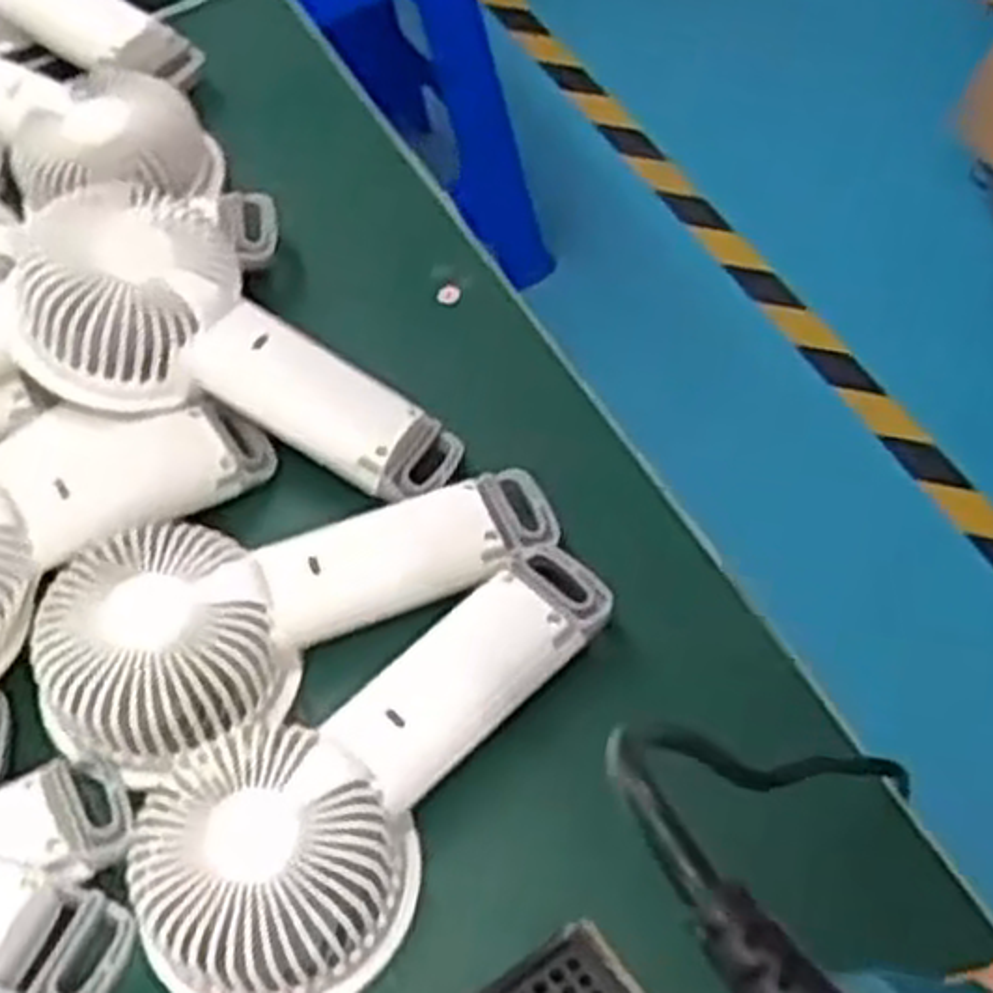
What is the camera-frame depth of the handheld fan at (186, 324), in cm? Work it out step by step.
Edges: (12, 306), (463, 445)
Real span parallel to the image plane ≈ 18.0 cm
Span in the image = √((463 - 12)² + (445 - 306)²) = 472 px
Focal length ≈ 1390 px
Distance = focal length · real span / span in the image = 1390 · 18.0 / 472 = 53.0 cm
